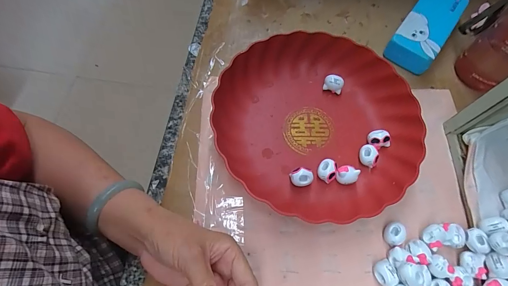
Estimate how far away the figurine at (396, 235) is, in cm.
30.9
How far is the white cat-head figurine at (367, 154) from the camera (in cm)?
34.2
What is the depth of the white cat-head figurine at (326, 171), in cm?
33.1
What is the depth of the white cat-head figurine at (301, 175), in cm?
32.7
